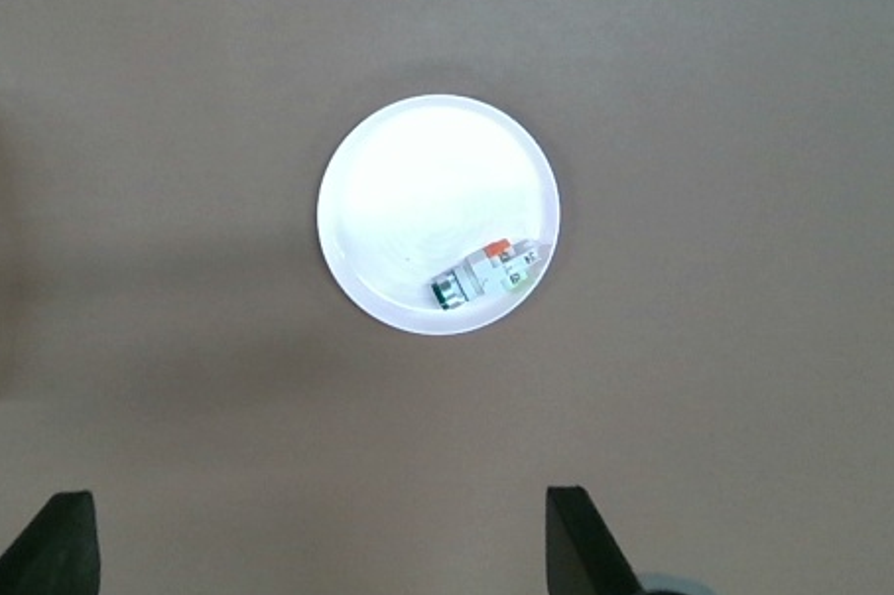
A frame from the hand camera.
> Is the plate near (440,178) inside 200 millimeters of the manipulator's finger tips? Reply YES or NO.
NO
